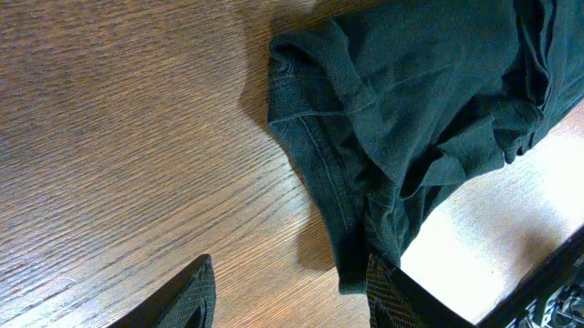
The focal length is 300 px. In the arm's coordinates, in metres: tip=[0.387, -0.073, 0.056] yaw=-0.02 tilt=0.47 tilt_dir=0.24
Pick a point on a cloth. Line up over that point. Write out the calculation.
Cloth: at (426, 87)
Going straight down, the gripper lands at: (232, 189)
Offset right in the picture ~ 0.104 m
Offset up in the picture ~ 0.050 m
Picture right, in the arm's axes = (cos(yaw), sin(yaw)) = (cos(-0.02), sin(-0.02)) = (1.000, -0.020)
Picture up, in the arm's axes = (-sin(yaw), cos(yaw)) = (0.020, 1.000)
Move = offset right * picture right + offset up * picture up = 0.104 * (1.000, -0.020) + 0.050 * (0.020, 1.000) = (0.105, 0.048) m
Target = tip + move = (0.387, -0.073) + (0.105, 0.048) = (0.492, -0.025) m
Distance to move = sqrt(0.105**2 + 0.048**2) = 0.115 m
Already lined up (within 0.02 m)? 0.115 >= 0.02, so no
